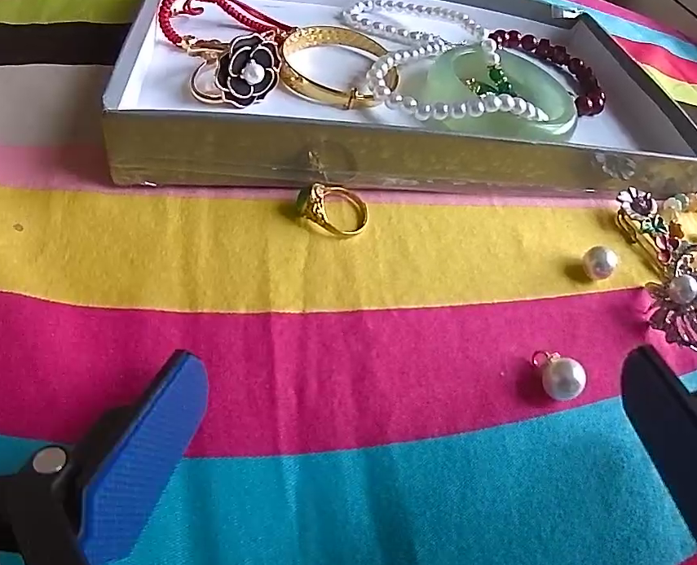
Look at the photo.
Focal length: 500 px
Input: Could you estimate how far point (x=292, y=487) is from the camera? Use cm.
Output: 12.0 cm
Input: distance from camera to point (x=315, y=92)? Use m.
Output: 0.204 m
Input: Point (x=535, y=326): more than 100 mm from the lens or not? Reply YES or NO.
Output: YES
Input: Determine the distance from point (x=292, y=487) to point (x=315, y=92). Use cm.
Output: 15.7 cm
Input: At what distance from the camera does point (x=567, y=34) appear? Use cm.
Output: 31.0 cm
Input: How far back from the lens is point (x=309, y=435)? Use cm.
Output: 12.9 cm
